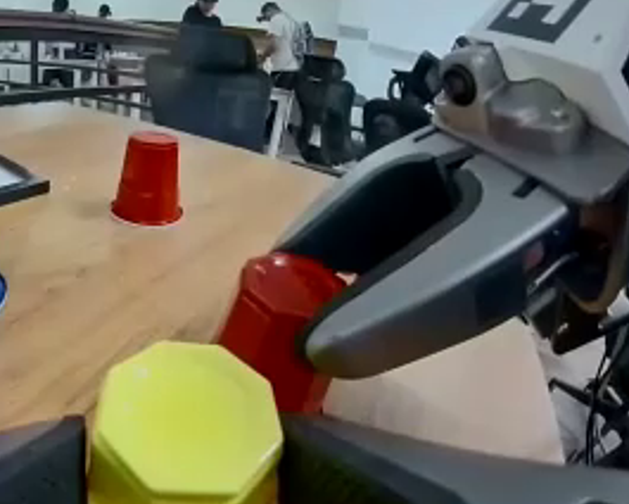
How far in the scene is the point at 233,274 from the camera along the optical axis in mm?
273

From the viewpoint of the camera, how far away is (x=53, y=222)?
252mm

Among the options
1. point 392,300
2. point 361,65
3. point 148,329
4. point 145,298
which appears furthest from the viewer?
point 361,65

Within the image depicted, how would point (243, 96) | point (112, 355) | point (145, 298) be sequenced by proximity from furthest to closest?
point (243, 96) > point (145, 298) > point (112, 355)

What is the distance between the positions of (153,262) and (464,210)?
21.2 cm

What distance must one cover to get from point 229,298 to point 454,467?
0.667ft

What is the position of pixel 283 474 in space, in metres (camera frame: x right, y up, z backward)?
(-0.005, -0.058, -0.087)

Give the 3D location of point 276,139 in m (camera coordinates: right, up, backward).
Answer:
(-0.259, 0.858, -2.681)

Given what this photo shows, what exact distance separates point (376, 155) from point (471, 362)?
6.82 inches

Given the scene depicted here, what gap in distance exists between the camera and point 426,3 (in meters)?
3.881

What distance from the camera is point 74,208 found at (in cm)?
28.4

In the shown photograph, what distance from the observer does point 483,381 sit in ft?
0.832

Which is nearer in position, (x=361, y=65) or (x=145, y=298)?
(x=145, y=298)

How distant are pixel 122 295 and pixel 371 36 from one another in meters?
4.793

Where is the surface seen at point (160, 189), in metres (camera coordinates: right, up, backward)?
(-0.134, 0.057, -0.295)

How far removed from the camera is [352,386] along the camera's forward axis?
21.2 centimetres

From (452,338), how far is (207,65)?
1.336 meters

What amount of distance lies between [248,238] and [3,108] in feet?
2.355

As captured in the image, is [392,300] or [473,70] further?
[473,70]

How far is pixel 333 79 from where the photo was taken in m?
2.224

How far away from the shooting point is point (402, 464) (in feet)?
0.219

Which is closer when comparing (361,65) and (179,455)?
(179,455)

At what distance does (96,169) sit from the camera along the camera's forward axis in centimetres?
38.0
